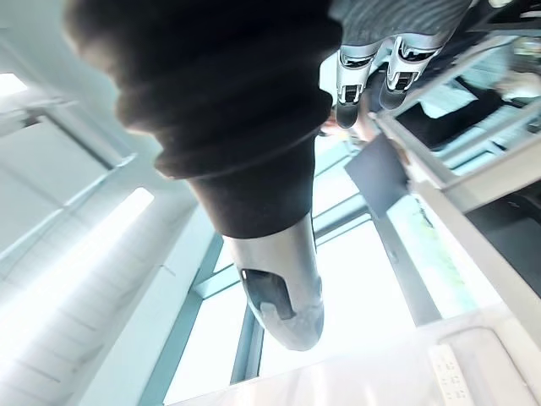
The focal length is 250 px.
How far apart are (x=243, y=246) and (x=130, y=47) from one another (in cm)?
6.3

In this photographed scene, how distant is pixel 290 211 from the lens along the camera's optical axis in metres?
0.082

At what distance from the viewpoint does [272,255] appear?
90 mm

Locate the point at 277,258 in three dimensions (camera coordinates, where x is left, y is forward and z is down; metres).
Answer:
(-0.005, 0.091, 0.016)

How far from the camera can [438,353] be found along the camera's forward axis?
2.055 ft

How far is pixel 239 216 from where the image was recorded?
8.1cm

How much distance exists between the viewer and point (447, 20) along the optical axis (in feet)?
0.246

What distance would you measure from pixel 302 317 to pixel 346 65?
0.127 m

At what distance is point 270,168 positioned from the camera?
72 millimetres

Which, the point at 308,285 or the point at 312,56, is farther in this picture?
the point at 308,285

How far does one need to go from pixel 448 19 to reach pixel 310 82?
0.051 metres

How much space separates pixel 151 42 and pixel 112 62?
1.3 cm

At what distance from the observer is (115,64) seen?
2.49 inches

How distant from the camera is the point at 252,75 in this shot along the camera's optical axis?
5.8 centimetres

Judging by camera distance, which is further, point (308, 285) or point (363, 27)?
point (308, 285)

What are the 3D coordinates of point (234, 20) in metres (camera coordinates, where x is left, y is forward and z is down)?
(0.006, 0.054, -0.041)

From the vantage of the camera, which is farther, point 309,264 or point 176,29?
point 309,264

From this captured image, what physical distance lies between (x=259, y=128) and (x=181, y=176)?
0.101 feet

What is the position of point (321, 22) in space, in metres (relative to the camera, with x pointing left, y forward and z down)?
(-0.013, 0.059, -0.044)

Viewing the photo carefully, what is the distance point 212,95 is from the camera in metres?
0.061
